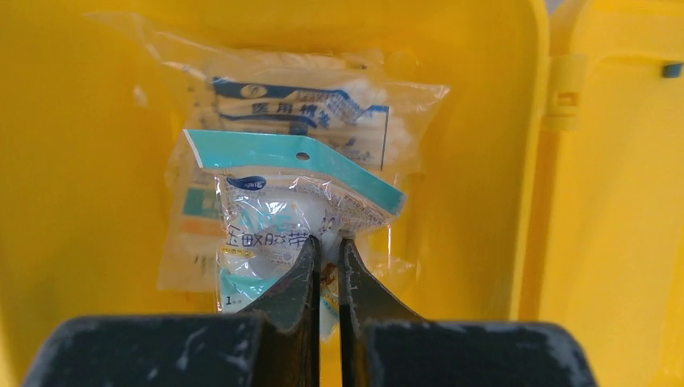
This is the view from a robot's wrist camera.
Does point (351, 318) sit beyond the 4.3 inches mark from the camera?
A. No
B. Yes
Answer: A
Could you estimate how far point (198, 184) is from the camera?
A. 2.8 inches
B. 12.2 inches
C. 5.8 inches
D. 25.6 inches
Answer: C
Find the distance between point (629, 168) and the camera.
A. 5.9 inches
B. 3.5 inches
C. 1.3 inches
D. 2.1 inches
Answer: A
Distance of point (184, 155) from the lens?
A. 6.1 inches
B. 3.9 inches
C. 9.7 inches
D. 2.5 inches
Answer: A
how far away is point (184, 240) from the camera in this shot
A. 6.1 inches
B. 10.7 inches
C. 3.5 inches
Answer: A
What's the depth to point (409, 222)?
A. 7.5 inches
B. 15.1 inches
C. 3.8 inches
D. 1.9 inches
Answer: A
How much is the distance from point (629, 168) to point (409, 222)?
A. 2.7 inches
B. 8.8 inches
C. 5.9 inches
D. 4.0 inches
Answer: D
